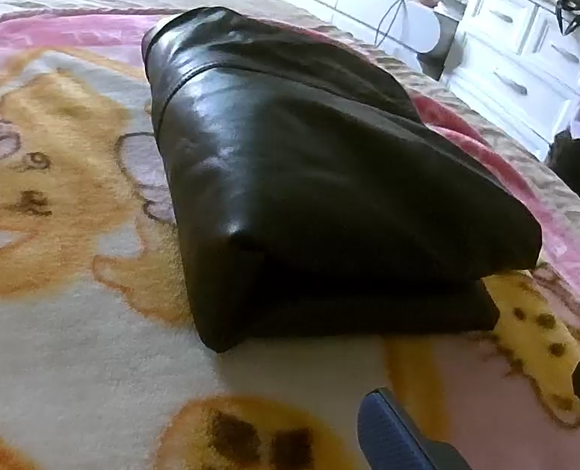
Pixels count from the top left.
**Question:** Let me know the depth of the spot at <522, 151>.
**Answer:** Estimated at 72.8 cm.

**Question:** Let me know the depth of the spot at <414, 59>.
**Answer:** Estimated at 161.7 cm.

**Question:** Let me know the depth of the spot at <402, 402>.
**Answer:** Estimated at 23.0 cm.

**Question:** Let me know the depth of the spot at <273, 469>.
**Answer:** Estimated at 17.6 cm.

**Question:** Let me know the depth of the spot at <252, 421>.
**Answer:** Estimated at 19.2 cm.

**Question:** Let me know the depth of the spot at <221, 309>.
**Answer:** Estimated at 20.7 cm.

